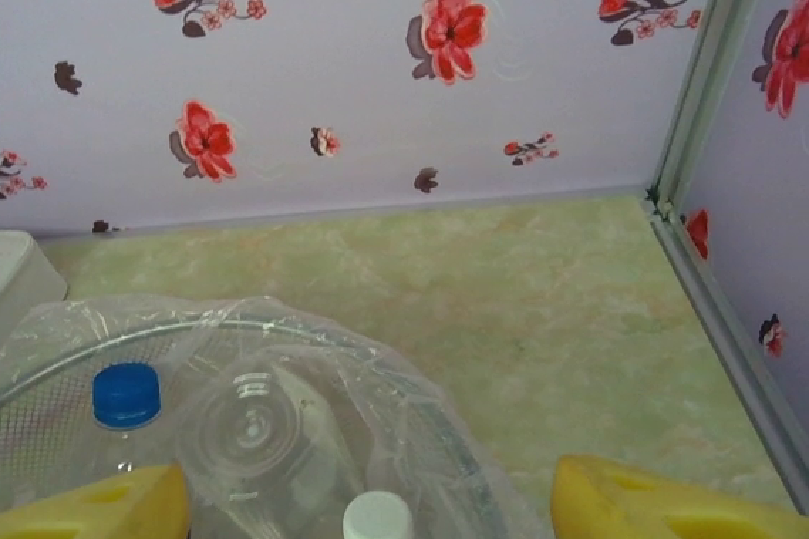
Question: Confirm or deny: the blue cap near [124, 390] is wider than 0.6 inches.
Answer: yes

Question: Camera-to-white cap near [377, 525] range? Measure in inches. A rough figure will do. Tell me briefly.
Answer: It's roughly 10 inches from the lens.

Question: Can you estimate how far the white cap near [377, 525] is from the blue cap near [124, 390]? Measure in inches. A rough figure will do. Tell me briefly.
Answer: Close to 5 inches.

